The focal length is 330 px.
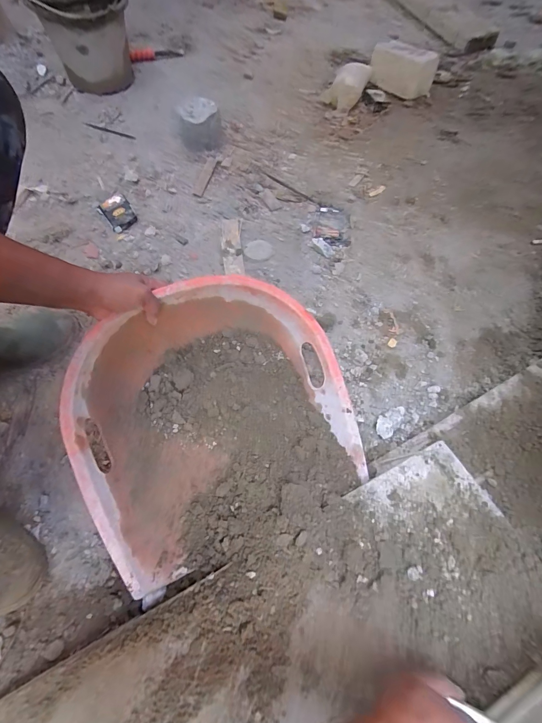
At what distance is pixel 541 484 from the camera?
522 mm

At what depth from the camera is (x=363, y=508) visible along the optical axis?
1.609 feet

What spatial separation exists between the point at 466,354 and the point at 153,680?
73.2 cm

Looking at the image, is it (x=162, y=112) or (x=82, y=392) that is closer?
(x=82, y=392)

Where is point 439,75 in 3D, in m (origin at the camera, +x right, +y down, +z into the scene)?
(0.639, -1.087, 1.241)

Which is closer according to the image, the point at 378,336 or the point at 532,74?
the point at 378,336

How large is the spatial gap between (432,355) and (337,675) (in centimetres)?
54.4

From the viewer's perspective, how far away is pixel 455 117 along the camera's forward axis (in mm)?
1130

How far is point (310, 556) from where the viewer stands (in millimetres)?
453

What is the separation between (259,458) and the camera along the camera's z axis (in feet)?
1.751

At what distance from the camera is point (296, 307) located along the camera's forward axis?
57.5 cm

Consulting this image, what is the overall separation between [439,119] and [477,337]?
0.867 metres

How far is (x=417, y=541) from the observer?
471 mm

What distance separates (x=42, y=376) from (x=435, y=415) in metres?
0.747

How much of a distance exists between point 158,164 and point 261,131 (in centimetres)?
33.5

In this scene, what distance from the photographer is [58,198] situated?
0.837 metres

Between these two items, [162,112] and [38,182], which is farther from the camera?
[162,112]

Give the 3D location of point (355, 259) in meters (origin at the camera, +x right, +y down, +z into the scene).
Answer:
(0.203, -0.245, 0.782)

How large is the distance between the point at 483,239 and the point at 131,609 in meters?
1.060

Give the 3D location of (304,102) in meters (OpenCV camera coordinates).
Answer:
(0.116, -0.889, 1.121)

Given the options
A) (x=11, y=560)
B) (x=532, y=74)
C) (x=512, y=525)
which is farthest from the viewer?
(x=532, y=74)

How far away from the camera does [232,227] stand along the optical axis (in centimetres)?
79.7

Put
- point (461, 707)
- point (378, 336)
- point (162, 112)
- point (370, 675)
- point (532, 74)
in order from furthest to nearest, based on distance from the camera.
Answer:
point (532, 74) → point (162, 112) → point (378, 336) → point (370, 675) → point (461, 707)
